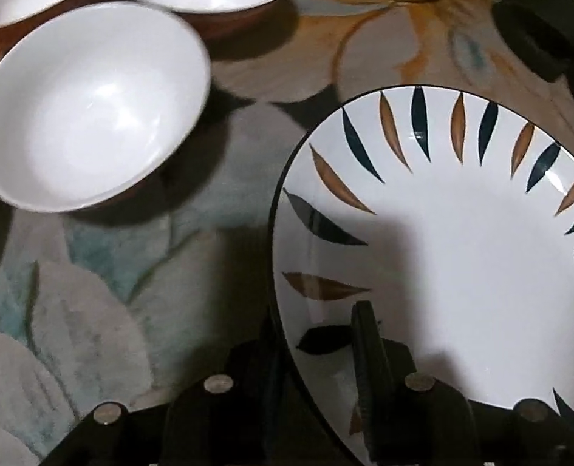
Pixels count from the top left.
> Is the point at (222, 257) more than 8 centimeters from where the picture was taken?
yes
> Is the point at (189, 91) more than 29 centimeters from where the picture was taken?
no
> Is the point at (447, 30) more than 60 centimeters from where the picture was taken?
no
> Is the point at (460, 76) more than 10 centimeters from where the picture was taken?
yes
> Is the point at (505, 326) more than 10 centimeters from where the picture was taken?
yes
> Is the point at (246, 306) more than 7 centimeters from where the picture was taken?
yes
